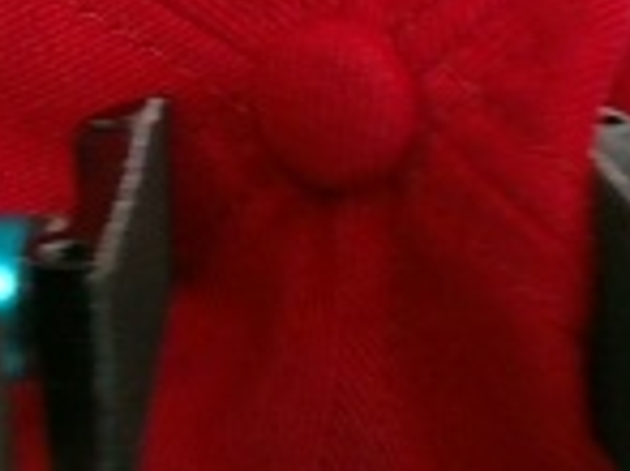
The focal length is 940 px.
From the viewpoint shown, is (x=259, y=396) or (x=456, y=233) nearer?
(x=456, y=233)

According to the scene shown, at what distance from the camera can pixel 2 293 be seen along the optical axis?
0.250 ft

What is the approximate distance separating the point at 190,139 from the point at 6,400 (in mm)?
39

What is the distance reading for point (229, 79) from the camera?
0.093 m

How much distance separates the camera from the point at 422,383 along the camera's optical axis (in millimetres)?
110

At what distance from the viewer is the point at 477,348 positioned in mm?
91

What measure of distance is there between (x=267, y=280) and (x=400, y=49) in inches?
1.46

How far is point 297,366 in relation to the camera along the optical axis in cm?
11.6

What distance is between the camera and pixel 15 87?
3.68 inches

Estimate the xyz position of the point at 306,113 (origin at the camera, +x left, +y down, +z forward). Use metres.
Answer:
(0.001, -0.012, 0.089)

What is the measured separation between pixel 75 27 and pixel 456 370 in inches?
2.04

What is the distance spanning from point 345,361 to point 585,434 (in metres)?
0.033

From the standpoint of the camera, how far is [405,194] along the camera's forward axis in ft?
0.301

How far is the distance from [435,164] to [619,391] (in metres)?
0.026

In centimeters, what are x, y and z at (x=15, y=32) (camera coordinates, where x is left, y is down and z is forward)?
(3.1, -2.1, 9.1)

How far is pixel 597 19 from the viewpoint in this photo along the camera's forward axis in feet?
0.294

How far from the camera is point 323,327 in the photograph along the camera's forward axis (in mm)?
116

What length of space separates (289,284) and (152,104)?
0.111 feet

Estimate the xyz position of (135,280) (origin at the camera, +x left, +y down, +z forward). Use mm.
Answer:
(16, 4, 81)

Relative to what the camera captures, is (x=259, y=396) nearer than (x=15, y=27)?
No

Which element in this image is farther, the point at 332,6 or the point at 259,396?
the point at 259,396
